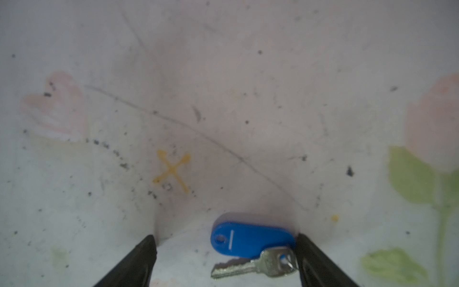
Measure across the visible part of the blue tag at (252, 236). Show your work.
Actual span ~ 2.0 cm
Edge pixels: (250, 258), (254, 225)
Span in pixels = sqrt((254 - 250)**2 + (258 - 225)**2) = 33 px
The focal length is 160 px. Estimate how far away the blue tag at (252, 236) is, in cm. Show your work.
Distance from the camera = focal length * actual span / span in pixels = 160 * 2.0 / 33 = 9.7 cm
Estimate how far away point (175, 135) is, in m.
0.085
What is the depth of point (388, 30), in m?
0.072
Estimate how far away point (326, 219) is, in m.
0.092
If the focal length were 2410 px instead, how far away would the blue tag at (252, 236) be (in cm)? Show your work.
Distance from the camera = focal length * actual span / span in pixels = 2410 * 2.0 / 33 = 146.1 cm
